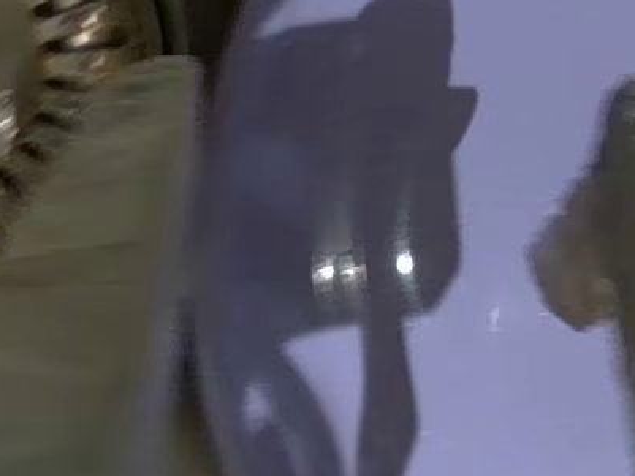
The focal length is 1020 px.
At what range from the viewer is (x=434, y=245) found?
8.07 inches

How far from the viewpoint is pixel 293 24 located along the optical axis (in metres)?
0.18

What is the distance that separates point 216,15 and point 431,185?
0.187 feet

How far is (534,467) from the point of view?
22.5cm

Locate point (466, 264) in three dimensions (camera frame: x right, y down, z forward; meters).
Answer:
(0.030, 0.005, 0.209)

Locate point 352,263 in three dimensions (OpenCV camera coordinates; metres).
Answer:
(0.007, 0.005, 0.199)

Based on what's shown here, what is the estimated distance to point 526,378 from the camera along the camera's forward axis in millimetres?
222

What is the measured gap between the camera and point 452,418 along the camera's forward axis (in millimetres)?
214

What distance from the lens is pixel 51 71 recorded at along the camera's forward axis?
16.2 centimetres

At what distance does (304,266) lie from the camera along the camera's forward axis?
19.4cm

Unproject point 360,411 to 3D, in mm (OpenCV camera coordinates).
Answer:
(8, 34, 205)

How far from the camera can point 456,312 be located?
21.0 centimetres

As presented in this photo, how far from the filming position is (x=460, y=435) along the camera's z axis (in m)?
0.22
